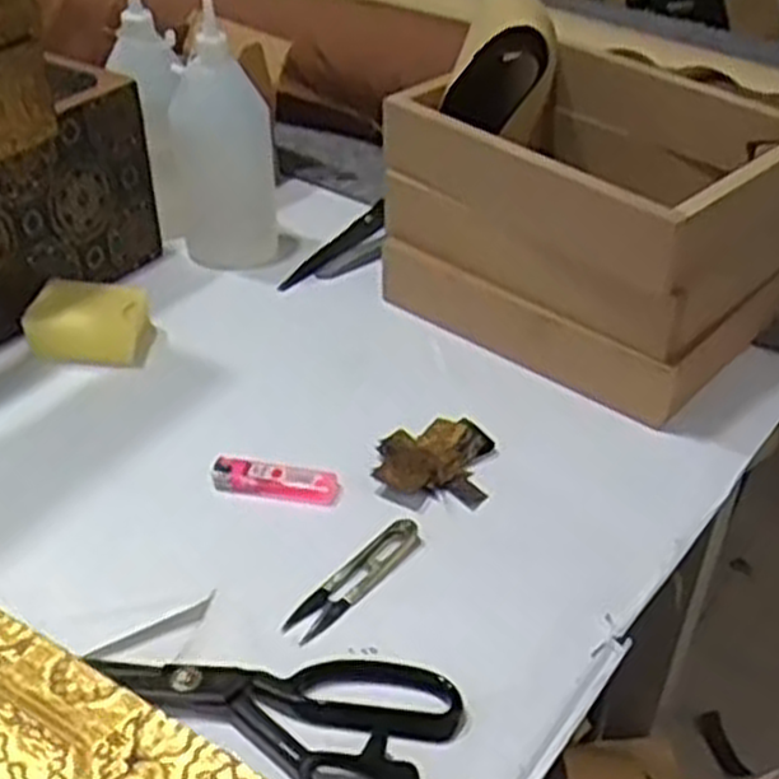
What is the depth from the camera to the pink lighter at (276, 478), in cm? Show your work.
Edge pixels: (212, 472), (340, 491)
True size across the line of sight ≈ 8.1 cm
Size in the image = √((340 − 212)² + (491 − 472)²) = 129 px
Focal length ≈ 1010 px
Distance from the camera = focal length × true size ÷ size in the image = 1010 × 8.1 ÷ 129 = 63.4 cm
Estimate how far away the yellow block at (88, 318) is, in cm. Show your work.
Edge pixels: (22, 318), (155, 329)
True size across the line of sight ≈ 9.7 cm
Size in the image = √((155 − 22)² + (329 − 318)²) = 133 px
Distance from the camera = focal length × true size ÷ size in the image = 1010 × 9.7 ÷ 133 = 73.7 cm
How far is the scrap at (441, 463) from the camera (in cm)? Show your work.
Edge pixels: (376, 450), (495, 450)
True size across the line of sight ≈ 7.7 cm
Size in the image = 495 − 376 = 119 px
Distance from the camera = focal length × true size ÷ size in the image = 1010 × 7.7 ÷ 119 = 65.4 cm
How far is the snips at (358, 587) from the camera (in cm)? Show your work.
Edge pixels: (285, 632), (414, 520)
True size across the line of sight ≈ 9.7 cm
Size in the image = √((414 − 285)² + (632 − 520)²) = 171 px
Distance from the camera = focal length × true size ÷ size in the image = 1010 × 9.7 ÷ 171 = 57.3 cm
